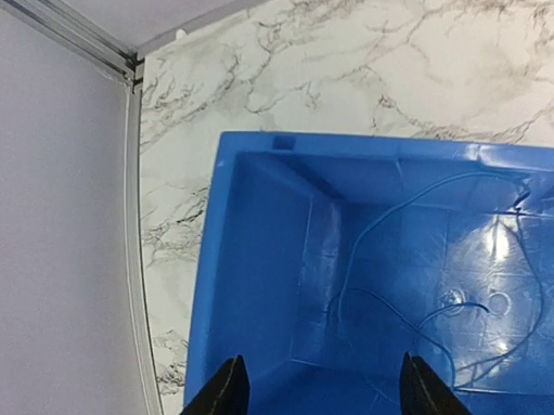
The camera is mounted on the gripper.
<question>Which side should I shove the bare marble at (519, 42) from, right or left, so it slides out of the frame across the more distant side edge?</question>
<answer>right</answer>
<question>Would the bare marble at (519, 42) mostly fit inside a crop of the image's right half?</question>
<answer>yes</answer>
